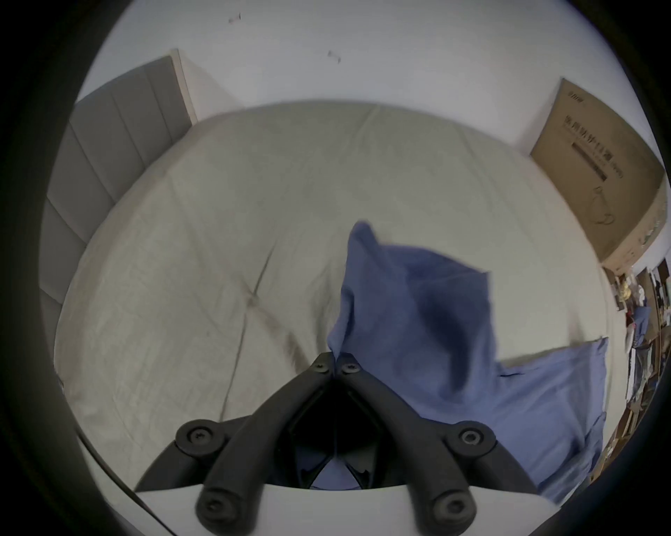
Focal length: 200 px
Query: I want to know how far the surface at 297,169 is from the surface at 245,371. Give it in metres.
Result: ~0.280 m.
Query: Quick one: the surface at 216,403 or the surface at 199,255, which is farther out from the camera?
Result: The surface at 199,255.
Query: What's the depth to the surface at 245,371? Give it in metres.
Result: ~0.145 m.
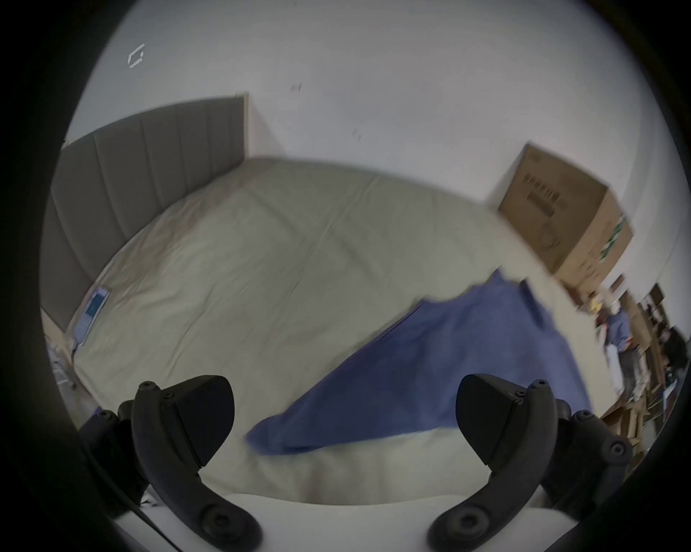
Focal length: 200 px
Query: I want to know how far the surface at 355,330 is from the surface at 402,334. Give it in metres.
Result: ~0.082 m.
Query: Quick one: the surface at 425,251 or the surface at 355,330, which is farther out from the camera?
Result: The surface at 425,251.
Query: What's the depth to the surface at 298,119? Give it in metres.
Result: ~0.811 m.
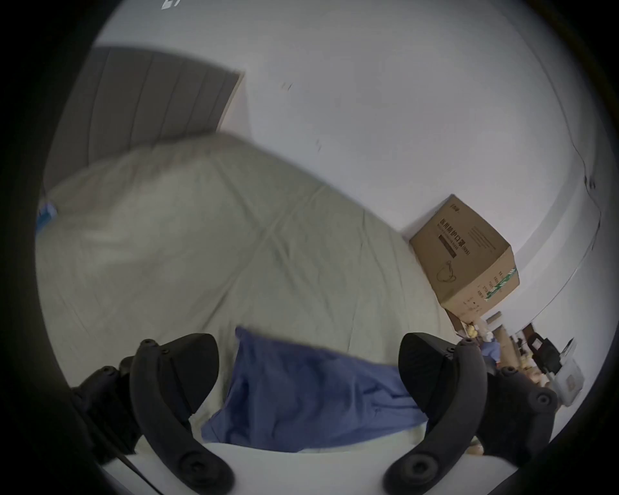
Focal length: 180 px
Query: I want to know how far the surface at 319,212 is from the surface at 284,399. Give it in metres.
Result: ~0.590 m.
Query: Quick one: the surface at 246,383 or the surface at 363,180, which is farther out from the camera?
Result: The surface at 363,180.
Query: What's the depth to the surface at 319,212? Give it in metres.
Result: ~0.672 m.
